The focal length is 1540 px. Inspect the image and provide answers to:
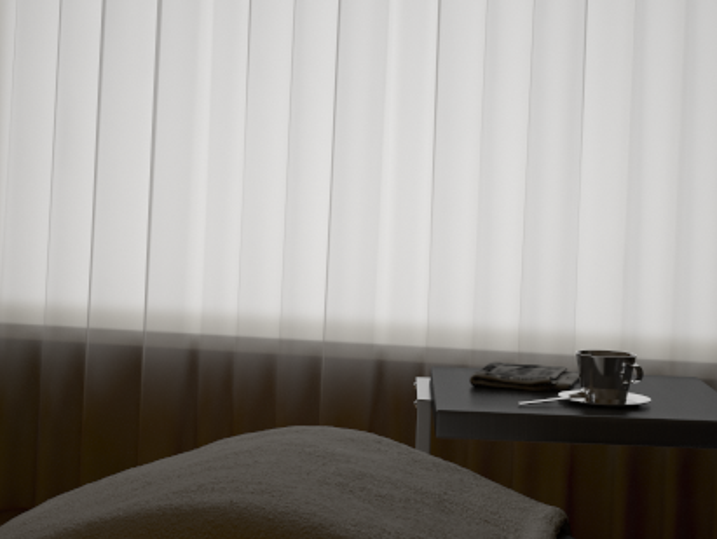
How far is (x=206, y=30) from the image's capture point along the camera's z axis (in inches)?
141

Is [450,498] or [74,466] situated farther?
[74,466]

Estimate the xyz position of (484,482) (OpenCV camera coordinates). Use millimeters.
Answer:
(177, 299, 2188)

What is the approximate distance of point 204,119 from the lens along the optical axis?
3.61 metres

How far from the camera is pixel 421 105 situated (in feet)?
11.4

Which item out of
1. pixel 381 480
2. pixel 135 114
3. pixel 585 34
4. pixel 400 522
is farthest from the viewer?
pixel 135 114

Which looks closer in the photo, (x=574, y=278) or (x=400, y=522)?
(x=400, y=522)

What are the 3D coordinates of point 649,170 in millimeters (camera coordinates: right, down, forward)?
(646, -221, 3407)

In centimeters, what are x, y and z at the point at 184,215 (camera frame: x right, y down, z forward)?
(-41, -13, 359)

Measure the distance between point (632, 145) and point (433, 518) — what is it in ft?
5.49

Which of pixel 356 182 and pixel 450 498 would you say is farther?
pixel 356 182

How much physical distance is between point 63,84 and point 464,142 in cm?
95

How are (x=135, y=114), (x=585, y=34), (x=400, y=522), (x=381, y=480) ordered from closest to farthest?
(x=400, y=522) → (x=381, y=480) → (x=585, y=34) → (x=135, y=114)

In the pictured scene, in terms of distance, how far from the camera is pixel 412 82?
3.48m

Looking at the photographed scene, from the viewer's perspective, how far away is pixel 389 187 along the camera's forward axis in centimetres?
354

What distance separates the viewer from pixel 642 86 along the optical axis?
3.37 m

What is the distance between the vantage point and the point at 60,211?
3.63 m

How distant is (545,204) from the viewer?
3.43 metres

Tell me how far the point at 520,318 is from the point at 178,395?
0.82m

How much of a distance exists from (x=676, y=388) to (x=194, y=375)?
133 cm

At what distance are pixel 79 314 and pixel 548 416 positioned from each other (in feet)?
5.29

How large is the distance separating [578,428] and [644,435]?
0.34ft

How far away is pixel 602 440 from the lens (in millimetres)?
2382
